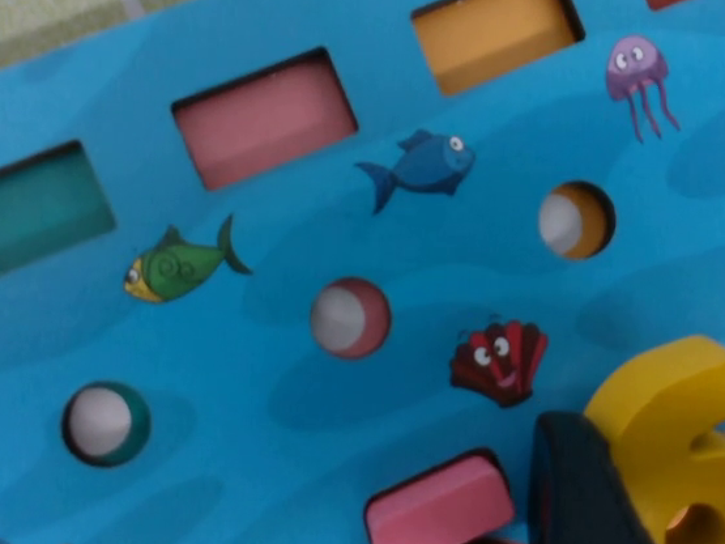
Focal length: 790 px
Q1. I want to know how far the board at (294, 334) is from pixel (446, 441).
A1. It comes to 1.0 inches.

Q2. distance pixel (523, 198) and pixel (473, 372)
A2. Around 1.1 inches.

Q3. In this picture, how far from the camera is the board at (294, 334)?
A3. It's roughly 4.4 inches from the lens.

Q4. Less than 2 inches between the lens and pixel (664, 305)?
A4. No.

